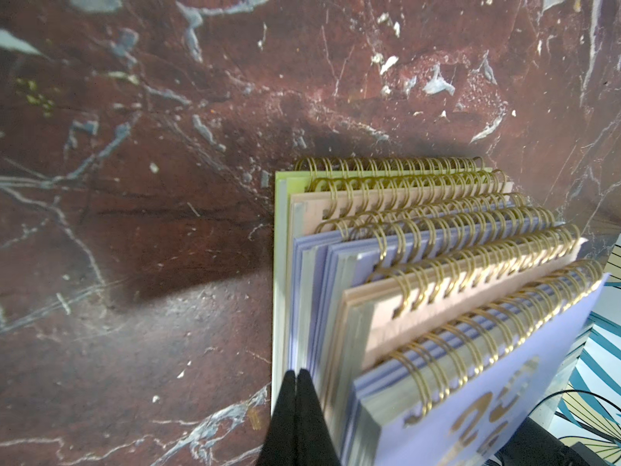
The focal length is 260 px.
(1) Out of the point at x=119, y=290 and the point at x=189, y=415, which one is the farther away?
Solution: the point at x=189, y=415
(2) What's the camera's distance to the point at x=472, y=304 (m)?
Solution: roughly 0.105m
(3) quick q: the point at x=103, y=347 under 0.058m from the cam? Answer yes or no.
Solution: no
